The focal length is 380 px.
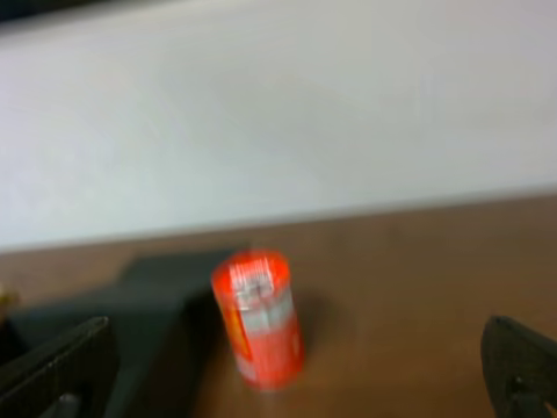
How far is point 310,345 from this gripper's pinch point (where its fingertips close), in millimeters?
317

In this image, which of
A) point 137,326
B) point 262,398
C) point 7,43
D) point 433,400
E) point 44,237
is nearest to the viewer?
point 433,400

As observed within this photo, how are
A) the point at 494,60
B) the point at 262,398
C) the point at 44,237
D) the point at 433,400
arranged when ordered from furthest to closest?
the point at 44,237 > the point at 494,60 > the point at 262,398 > the point at 433,400

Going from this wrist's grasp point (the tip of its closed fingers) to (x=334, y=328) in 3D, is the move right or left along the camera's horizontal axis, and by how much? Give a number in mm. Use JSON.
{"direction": "right", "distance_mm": 58}

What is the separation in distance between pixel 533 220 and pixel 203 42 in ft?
1.839

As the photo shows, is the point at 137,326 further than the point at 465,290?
No

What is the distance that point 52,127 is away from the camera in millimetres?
661

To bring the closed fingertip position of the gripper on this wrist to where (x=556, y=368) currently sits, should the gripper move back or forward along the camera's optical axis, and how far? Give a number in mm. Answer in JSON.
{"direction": "back", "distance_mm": 28}

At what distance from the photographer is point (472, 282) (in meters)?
0.433

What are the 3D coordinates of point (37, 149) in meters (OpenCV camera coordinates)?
(-0.426, -0.106, 0.680)

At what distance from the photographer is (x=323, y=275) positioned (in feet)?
1.644

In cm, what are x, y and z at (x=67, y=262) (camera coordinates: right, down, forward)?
(-36.4, 9.3, 66.5)

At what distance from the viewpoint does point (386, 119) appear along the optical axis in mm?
592

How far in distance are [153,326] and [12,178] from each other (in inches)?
20.82

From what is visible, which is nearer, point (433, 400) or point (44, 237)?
point (433, 400)

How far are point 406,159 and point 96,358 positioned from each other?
1.950ft

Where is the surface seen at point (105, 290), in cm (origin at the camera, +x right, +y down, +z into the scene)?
(-25.2, 11.9, 55.8)

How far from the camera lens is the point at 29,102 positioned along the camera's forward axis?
0.648 m

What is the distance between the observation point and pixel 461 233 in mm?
535

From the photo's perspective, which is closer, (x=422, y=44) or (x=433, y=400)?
(x=433, y=400)

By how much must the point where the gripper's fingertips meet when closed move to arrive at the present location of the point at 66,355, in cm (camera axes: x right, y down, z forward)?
(-4.7, -0.5, -1.7)

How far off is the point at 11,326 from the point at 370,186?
52.0cm

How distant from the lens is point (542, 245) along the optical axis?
474mm

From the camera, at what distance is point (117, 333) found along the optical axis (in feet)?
1.256

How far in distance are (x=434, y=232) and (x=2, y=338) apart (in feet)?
1.772

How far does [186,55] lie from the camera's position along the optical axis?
1.934 ft

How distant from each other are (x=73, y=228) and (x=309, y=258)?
47.7cm
